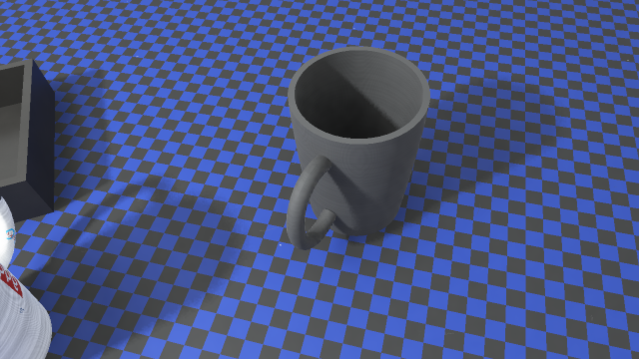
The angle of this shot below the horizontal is 53 deg.
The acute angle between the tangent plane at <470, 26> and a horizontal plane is 0 deg.
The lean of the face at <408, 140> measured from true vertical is 1 deg.
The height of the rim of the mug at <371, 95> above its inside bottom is 9.9 centimeters.
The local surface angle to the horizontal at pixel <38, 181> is 90 deg.
